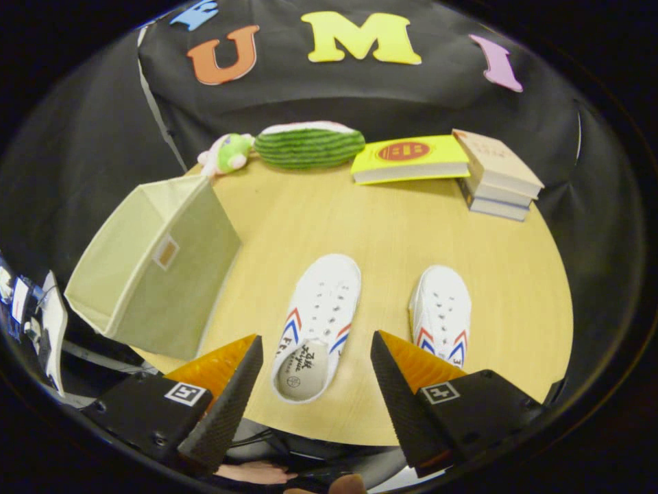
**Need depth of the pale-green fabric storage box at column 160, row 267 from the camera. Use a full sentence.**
The pale-green fabric storage box at column 160, row 267 appears at a camera distance of 0.20 metres.

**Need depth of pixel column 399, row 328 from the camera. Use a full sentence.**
Pixel column 399, row 328 appears at a camera distance of 0.27 metres.

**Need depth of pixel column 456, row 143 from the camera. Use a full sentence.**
Pixel column 456, row 143 appears at a camera distance of 0.42 metres.

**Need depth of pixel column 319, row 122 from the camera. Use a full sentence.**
Pixel column 319, row 122 appears at a camera distance of 0.48 metres.

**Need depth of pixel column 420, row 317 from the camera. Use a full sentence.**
Pixel column 420, row 317 appears at a camera distance of 0.25 metres.

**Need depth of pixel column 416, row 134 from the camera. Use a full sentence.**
Pixel column 416, row 134 appears at a camera distance of 0.60 metres.

